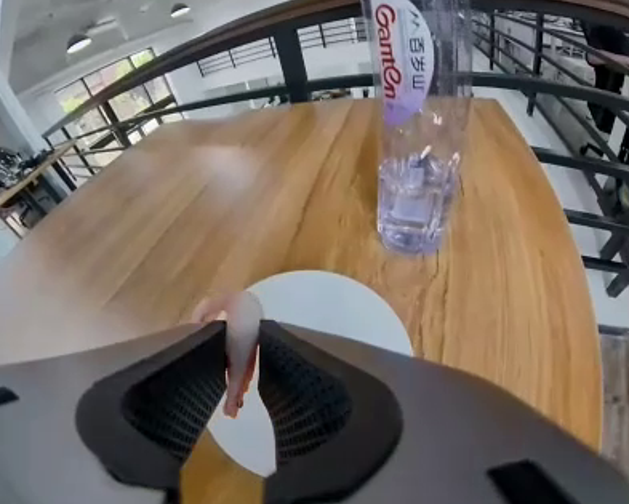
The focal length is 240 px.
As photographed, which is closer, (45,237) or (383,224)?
(383,224)

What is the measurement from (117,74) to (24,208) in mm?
3929

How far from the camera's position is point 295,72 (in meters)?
0.577

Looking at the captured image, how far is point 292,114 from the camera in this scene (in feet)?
1.684

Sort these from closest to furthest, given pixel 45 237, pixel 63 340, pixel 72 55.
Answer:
1. pixel 63 340
2. pixel 45 237
3. pixel 72 55

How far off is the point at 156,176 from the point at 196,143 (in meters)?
0.144

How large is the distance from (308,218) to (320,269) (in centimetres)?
7.7

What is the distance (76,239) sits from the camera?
332mm

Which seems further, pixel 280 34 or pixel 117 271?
pixel 280 34

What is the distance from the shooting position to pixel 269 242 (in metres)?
0.286

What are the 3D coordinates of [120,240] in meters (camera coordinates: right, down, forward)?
(-0.313, -0.008, 0.315)

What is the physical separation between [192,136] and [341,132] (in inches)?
15.62

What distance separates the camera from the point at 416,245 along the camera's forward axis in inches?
9.59

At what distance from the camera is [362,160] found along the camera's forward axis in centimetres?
36.2

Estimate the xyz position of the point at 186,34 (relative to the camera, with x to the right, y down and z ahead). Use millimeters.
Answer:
(-2942, -5511, 4017)

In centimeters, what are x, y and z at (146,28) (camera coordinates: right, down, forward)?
(-320.0, -460.8, 285.1)

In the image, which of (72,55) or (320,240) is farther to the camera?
(72,55)

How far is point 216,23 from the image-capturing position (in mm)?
3802

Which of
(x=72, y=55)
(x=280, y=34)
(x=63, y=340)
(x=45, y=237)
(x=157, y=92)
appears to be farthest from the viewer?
(x=157, y=92)

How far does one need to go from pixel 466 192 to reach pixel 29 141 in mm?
3259

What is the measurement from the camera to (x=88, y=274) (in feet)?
0.901

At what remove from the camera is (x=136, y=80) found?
0.689 m

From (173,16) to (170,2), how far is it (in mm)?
385
